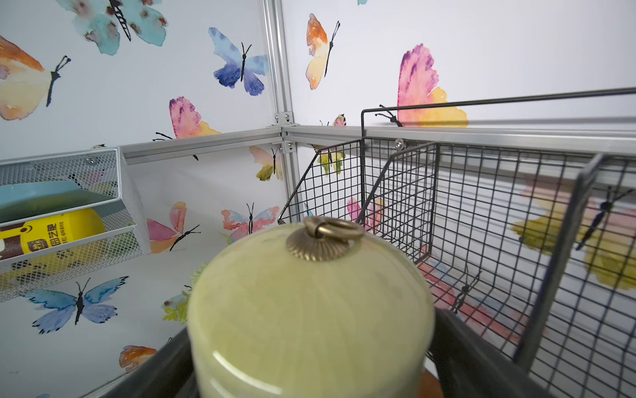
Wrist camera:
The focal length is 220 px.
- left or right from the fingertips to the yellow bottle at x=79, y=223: left
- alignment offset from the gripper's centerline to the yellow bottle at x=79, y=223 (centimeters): left: 30.6, down: 6.3
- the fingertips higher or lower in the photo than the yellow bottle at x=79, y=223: lower
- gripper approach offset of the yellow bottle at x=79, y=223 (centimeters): 17.0
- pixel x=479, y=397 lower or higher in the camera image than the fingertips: lower
